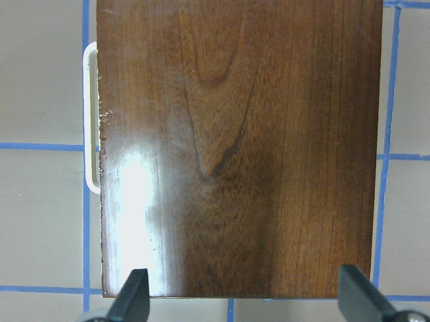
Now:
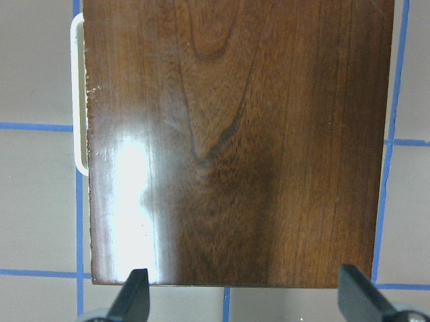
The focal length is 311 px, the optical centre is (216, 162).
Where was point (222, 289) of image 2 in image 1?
[227, 302]
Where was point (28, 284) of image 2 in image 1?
[36, 300]
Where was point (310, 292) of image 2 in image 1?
[312, 305]
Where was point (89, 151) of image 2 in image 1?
[101, 170]
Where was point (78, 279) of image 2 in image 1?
[85, 295]
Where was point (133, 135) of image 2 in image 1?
[142, 155]
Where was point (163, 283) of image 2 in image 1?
[170, 295]
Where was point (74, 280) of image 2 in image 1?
[81, 295]
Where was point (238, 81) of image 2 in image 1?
[240, 104]
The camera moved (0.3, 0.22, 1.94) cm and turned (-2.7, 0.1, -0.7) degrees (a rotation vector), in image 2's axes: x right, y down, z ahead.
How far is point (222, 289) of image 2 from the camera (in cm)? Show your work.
Same point in image 1: (227, 302)
Lens distortion: small
Without the rotation = (227, 302) rotated by (2.7, -0.1, 0.7) degrees = (225, 285)
Parallax in y = 285 − 289 = -4 px, too small to triangulate
Depth ≈ 51.4 cm
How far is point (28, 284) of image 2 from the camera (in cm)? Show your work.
Same point in image 1: (36, 300)
Lens distortion: small
Without the rotation = (36, 300) rotated by (2.7, -0.1, 0.7) degrees = (37, 281)
Parallax in x = 37 − 28 = 9 px, too small to triangulate
Depth ≈ 51.8 cm
